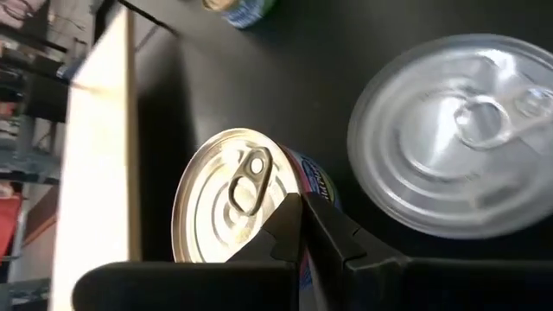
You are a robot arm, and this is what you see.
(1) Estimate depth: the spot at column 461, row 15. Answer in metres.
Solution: 0.15 meters
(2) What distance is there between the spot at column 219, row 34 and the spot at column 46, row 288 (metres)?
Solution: 2.90 meters
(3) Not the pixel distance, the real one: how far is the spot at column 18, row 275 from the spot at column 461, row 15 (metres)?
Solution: 4.75 meters
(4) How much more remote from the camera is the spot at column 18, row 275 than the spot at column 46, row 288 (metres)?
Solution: 1.09 meters
